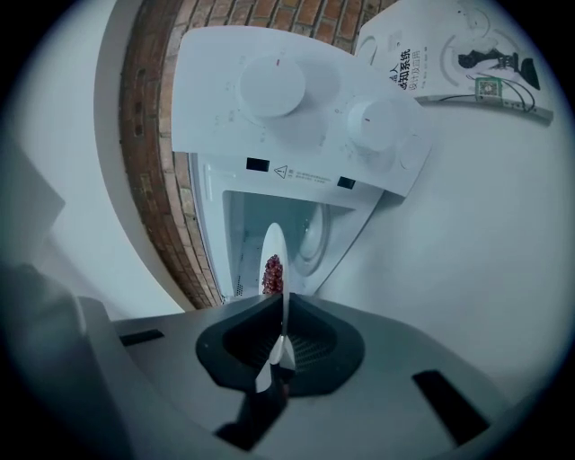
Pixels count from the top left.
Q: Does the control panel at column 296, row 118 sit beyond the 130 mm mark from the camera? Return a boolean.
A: false
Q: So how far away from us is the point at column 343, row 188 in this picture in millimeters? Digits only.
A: 154
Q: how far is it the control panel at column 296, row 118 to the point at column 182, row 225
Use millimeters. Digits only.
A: 613
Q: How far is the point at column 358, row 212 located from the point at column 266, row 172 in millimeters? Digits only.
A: 137
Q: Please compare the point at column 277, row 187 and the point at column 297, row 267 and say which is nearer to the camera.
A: point at column 277, row 187
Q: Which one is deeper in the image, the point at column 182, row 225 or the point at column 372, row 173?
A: point at column 182, row 225
